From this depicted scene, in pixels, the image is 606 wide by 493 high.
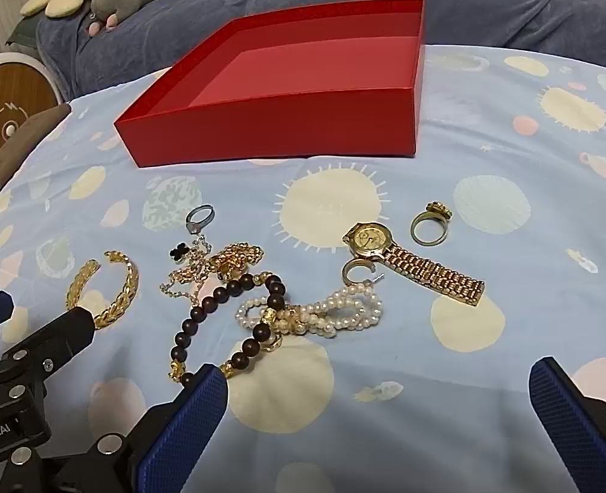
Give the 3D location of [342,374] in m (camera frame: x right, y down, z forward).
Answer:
(0.015, 0.055, 0.152)

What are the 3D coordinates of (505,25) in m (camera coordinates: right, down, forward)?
(0.396, -0.471, 0.592)

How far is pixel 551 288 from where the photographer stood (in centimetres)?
15.0

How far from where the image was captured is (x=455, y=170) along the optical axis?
0.214m

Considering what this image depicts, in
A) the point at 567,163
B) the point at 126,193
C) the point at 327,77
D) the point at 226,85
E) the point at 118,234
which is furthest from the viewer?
the point at 226,85

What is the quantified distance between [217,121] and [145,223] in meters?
0.087

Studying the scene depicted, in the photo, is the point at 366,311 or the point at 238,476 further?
the point at 366,311

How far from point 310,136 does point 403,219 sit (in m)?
0.085

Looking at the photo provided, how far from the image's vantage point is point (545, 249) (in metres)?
0.164

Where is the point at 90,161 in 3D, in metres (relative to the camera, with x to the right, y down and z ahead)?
(-0.230, -0.089, 0.343)

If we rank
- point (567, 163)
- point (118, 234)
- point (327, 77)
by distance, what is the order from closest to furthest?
point (567, 163), point (118, 234), point (327, 77)

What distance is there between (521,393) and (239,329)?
0.437ft

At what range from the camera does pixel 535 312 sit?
5.74 inches

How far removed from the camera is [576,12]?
20.09 inches

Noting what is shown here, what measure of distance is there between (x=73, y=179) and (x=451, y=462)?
1.305ft

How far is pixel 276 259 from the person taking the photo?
20.2 centimetres

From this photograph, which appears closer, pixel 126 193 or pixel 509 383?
pixel 509 383

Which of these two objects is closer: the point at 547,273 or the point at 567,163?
the point at 547,273

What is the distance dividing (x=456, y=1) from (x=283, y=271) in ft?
2.410

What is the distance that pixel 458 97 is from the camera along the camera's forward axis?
267mm

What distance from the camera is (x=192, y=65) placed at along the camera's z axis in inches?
14.01

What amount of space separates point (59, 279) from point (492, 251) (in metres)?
0.294

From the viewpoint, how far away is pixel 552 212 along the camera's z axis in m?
0.177
